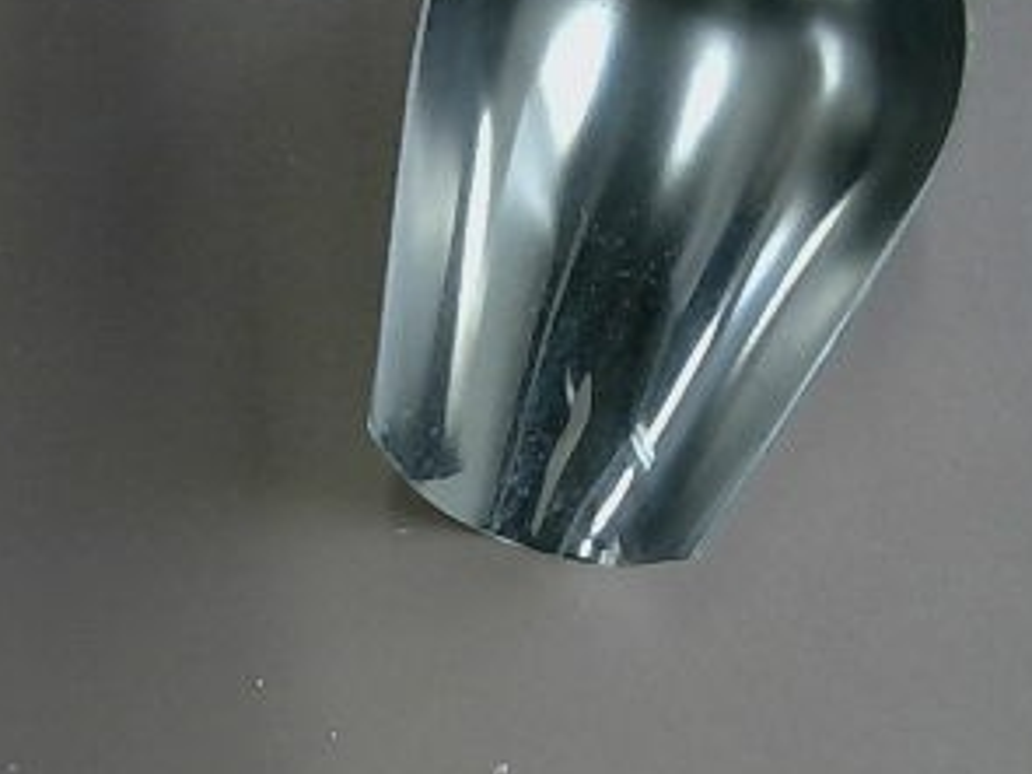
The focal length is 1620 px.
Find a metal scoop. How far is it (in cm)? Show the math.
Location: (659, 159)
Edge pixels: (402, 116), (926, 186)
Size in the image = √((926 − 402)² + (186 − 116)²) = 529 px
Real size ≈ 9.5 cm
Depth = focal length × real size ÷ size in the image = 1620 × 9.5 ÷ 529 = 29.1 cm
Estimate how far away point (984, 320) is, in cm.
32.9
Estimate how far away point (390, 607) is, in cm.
33.3
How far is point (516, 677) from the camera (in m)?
0.335
